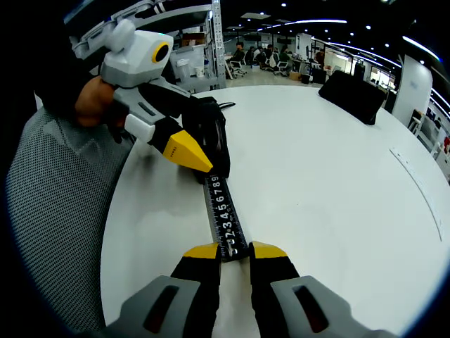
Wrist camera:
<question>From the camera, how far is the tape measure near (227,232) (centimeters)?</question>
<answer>around 12.1 centimeters</answer>
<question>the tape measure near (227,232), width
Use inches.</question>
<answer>around 1.0 inches</answer>
